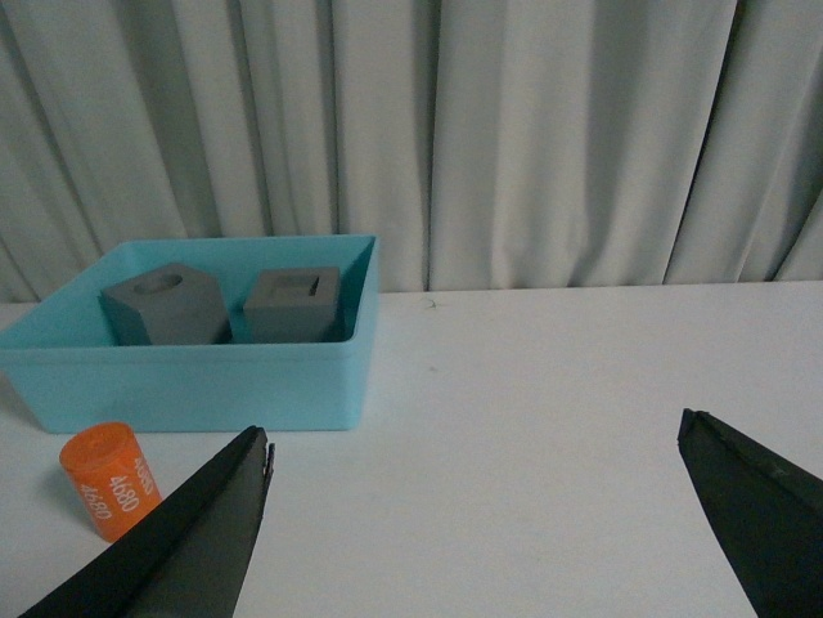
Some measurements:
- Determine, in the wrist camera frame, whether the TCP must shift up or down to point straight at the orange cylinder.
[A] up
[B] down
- B
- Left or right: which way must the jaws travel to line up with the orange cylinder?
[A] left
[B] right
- A
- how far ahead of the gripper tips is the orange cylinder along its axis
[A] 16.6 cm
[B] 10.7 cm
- A
